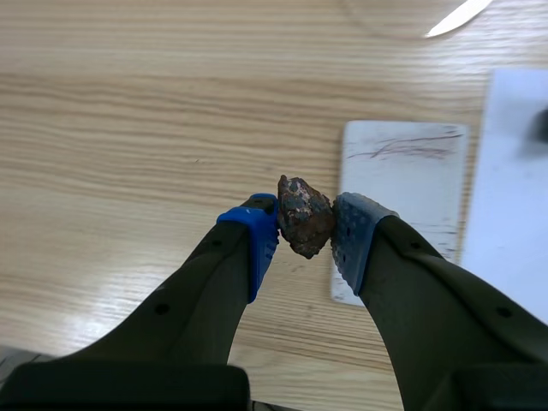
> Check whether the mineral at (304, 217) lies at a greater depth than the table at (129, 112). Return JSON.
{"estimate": false}
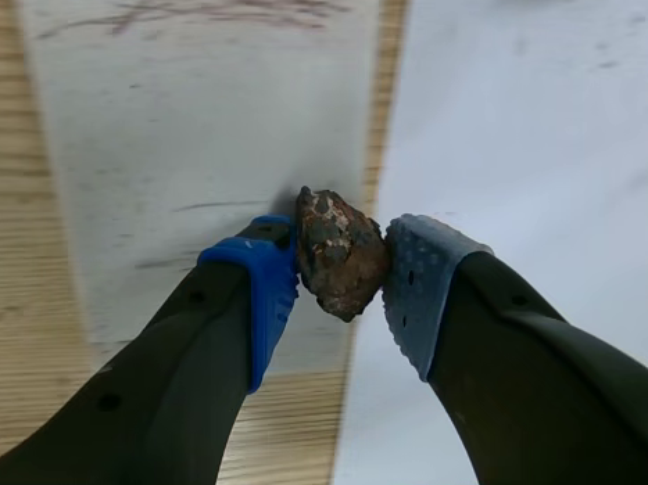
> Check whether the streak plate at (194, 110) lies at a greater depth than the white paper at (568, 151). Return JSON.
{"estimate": false}
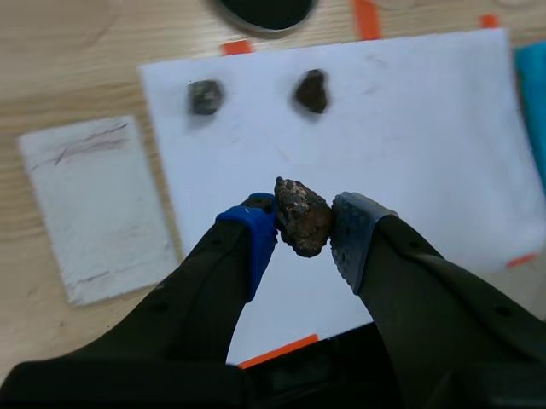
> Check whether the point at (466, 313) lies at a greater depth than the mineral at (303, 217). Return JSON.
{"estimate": false}
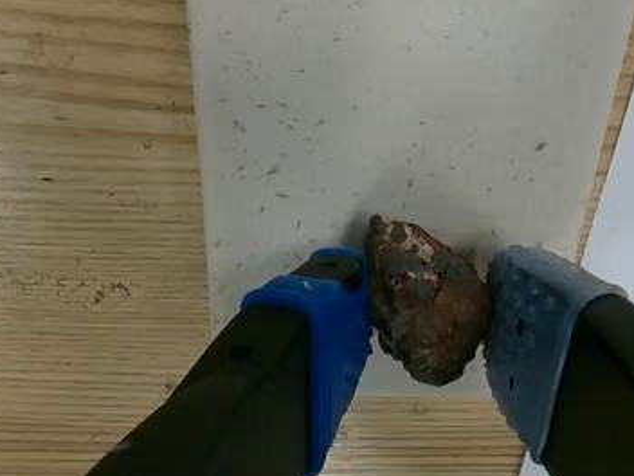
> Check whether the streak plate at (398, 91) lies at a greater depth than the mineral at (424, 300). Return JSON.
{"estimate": false}
